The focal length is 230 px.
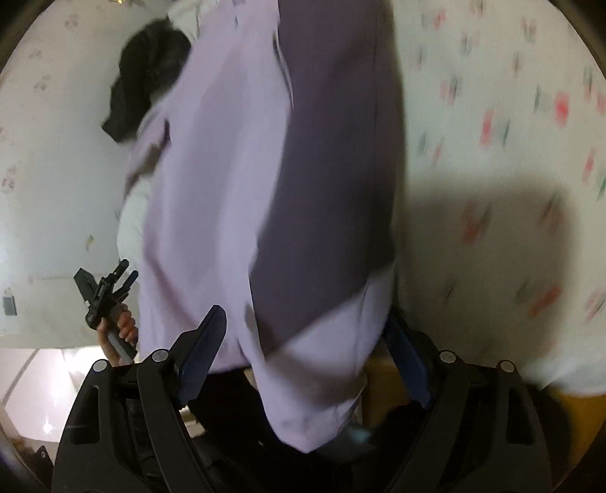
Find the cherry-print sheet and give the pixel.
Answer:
(511, 151)

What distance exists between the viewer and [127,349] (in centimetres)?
38.0

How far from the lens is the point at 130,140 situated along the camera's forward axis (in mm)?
745

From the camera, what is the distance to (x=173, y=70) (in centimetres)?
56.3

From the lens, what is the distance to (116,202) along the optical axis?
78.0cm

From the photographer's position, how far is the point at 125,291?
390 millimetres

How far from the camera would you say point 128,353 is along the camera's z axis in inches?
14.90

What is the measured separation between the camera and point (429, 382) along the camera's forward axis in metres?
0.064

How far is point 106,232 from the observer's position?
29.28 inches
